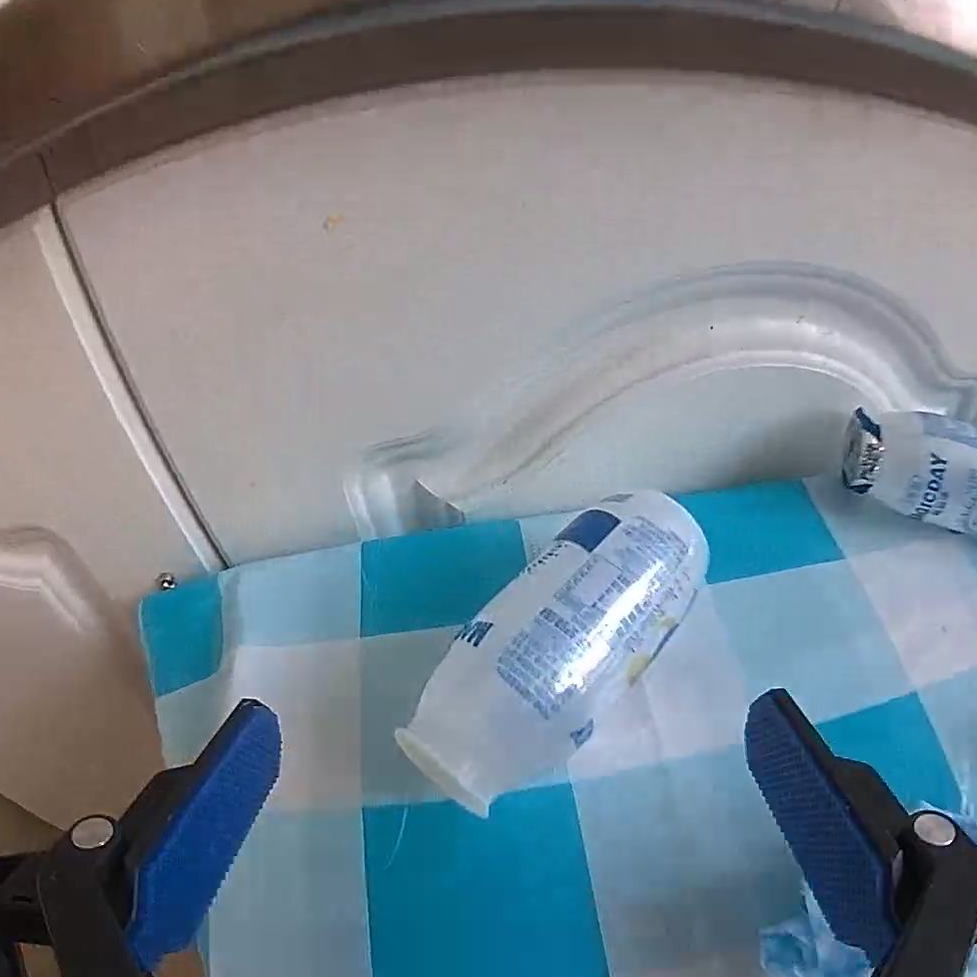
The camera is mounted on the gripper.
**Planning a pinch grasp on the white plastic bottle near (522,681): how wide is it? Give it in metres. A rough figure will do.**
~0.04 m.

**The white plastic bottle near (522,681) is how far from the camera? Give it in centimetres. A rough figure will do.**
~13 cm.

